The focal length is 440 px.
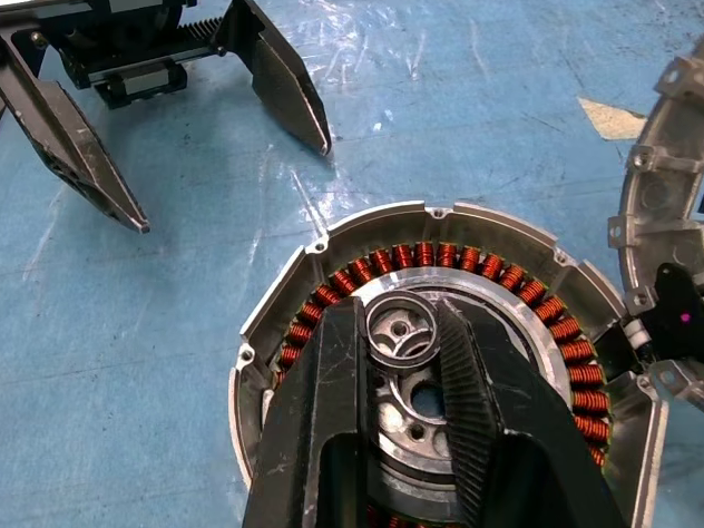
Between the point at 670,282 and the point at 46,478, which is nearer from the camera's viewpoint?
the point at 670,282

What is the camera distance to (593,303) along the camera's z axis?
0.364 ft

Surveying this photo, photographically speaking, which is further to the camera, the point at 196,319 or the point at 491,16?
the point at 491,16

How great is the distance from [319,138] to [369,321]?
0.090m

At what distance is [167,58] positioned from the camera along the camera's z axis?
0.181 m

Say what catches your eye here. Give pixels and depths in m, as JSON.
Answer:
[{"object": "motor housing", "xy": [331, 236], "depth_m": 0.120}, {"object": "spoked rotor", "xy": [418, 398], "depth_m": 0.103}]

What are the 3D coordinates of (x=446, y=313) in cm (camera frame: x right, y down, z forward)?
(2.0, 1.1, 9.5)

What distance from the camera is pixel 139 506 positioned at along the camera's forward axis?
0.113 metres

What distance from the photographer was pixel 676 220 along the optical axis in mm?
94

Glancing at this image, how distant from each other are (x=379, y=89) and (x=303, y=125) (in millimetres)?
50

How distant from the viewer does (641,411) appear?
96mm

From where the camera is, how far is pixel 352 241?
125 millimetres

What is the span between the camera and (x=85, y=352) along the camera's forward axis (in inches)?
5.42

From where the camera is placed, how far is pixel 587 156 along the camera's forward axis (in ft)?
0.570

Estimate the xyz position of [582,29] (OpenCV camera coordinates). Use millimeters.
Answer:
(117, -120, 222)

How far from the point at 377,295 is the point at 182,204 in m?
0.101

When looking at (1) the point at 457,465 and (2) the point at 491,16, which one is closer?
(1) the point at 457,465

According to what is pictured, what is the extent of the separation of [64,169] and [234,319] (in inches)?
2.71
